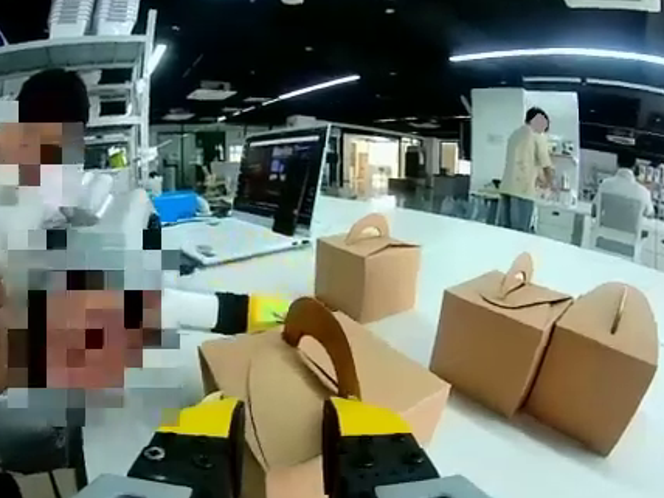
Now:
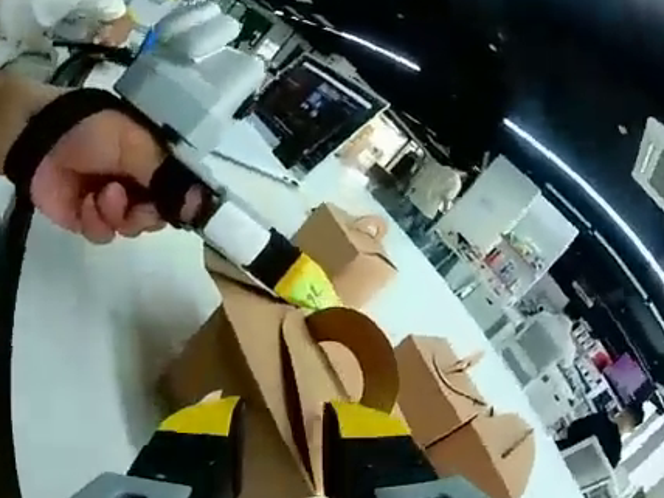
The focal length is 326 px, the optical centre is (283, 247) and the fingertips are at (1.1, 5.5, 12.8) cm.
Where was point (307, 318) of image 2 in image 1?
[283, 334]
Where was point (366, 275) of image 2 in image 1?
[393, 270]
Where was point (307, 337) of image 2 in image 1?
[290, 349]
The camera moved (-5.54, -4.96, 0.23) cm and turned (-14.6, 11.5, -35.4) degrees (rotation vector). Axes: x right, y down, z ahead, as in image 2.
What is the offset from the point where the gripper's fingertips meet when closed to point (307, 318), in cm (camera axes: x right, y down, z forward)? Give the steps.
Match in image 1: (283, 334)
Lens distortion: small
Without the rotation = (283, 334) rotated by (14.6, -11.5, 35.4) degrees = (195, 219)
Disparity in x = 195 − 307 = -112 px
Pixels from centre = 195 − 283 = -88 px
Depth = (focal length × move right − pixels from centre × move ahead) ÷ disparity = (326 × (-5.54) − (-88) × 0.23) ÷ (-112) = (-1806.04 − (-20.24)) ÷ (-112) = -1785.8 ÷ (-112) = 15.9 cm
Right of the camera = (x − centre x) × depth ÷ focal length = (307 − 283) × 15.9 ÷ 326 = 1.2 cm
Down from the camera = (y − centre y) × depth ÷ focal length = (318 − 247) × 15.9 ÷ 326 = 3.5 cm
Offset = (right, down, depth) − fingertips = (1.2, 3.5, 15.9) − (1.1, 5.5, 12.8) = (0.1, -2.0, 3.1) cm
Would the fingertips close on that exact spot? no
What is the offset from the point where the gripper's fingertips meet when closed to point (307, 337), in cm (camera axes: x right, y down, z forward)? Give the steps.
Match in image 1: (290, 349)
Lens distortion: small
Without the rotation = (290, 349) rotated by (14.6, -11.5, 35.4) degrees = (193, 235)
Disparity in x = 193 − 307 = -114 px
Pixels from centre = 193 − 283 = -90 px
Depth = (focal length × move right − pixels from centre × move ahead) ÷ disparity = (326 × (-5.54) − (-90) × 0.23) ÷ (-114) = (-1806.04 − (-20.7)) ÷ (-114) = -1785.34 ÷ (-114) = 15.7 cm
Right of the camera = (x − centre x) × depth ÷ focal length = (307 − 283) × 15.7 ÷ 326 = 1.2 cm
Down from the camera = (y − centre y) × depth ÷ focal length = (337 − 247) × 15.7 ÷ 326 = 4.3 cm
Offset = (right, down, depth) − fingertips = (1.2, 4.3, 15.7) − (1.1, 5.5, 12.8) = (0.1, -1.2, 2.9) cm
Would the fingertips close on that exact spot? no
